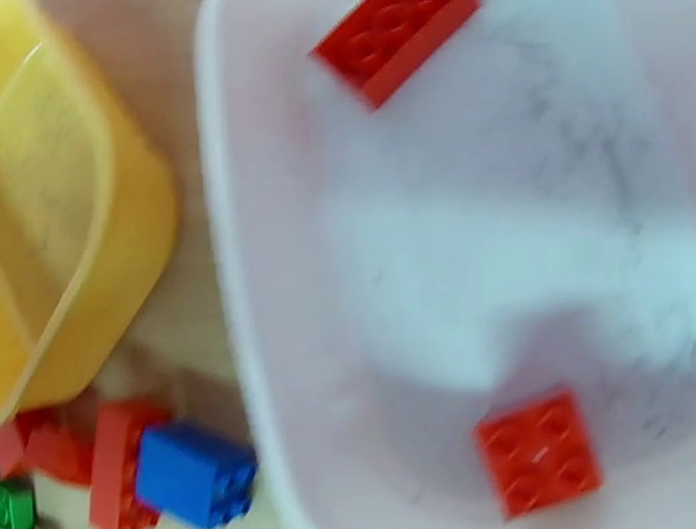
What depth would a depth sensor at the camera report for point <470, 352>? 20.0 centimeters
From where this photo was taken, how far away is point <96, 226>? 19.1 centimeters
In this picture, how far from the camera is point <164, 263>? 24.5 centimeters
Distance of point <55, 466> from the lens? 22.9 centimeters
